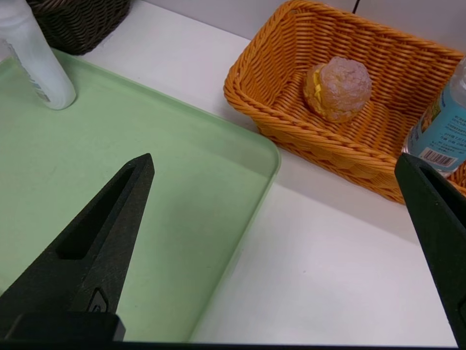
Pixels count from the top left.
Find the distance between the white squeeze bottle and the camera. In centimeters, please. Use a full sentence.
By my estimate, the white squeeze bottle is 31.0 centimeters from the camera.

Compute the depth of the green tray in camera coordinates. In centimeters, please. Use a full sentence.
The distance between the camera and the green tray comes out to 34.6 centimeters.

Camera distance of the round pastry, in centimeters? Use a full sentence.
The round pastry appears at a camera distance of 34.6 centimeters.

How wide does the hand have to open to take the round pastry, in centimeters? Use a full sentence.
For the round pastry, the width is 7.5 centimeters.

